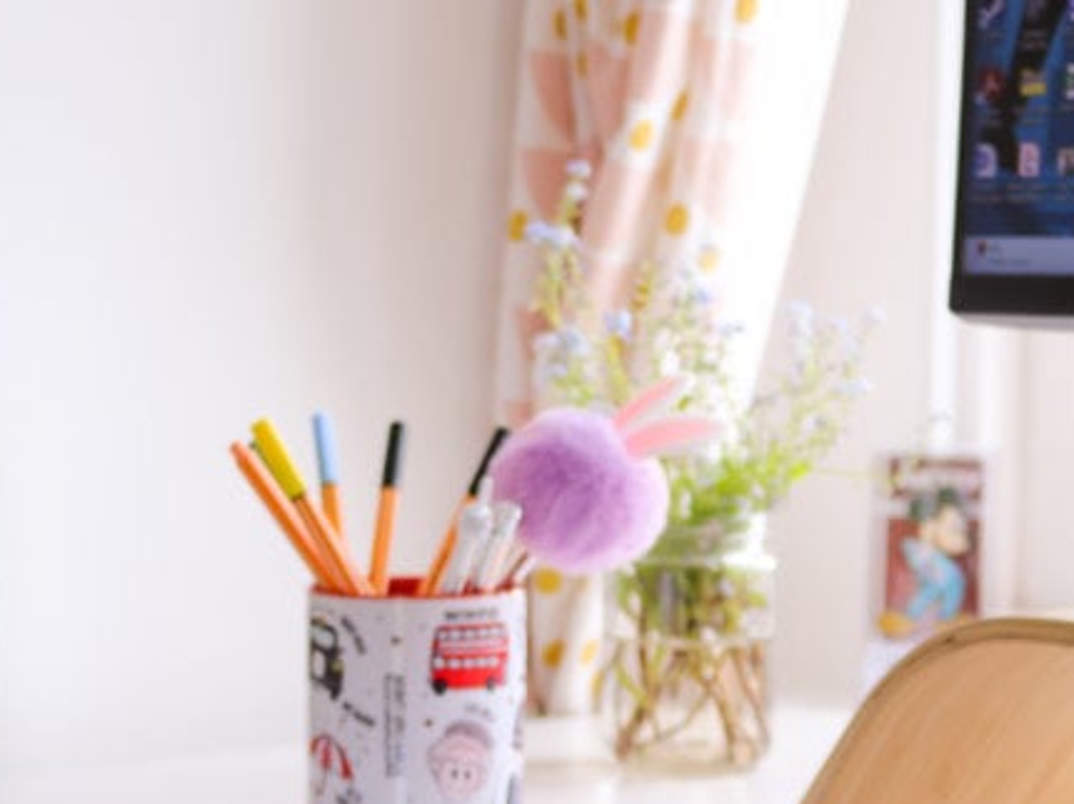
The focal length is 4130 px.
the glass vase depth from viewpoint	1.62 metres
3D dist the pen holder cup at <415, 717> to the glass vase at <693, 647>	0.18 metres
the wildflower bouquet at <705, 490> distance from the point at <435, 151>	0.28 metres
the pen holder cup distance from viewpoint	1.47 metres
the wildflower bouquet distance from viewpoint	1.62 metres
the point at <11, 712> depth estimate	1.69 metres
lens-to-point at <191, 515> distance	1.74 metres
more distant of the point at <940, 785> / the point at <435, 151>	The point at <435, 151>
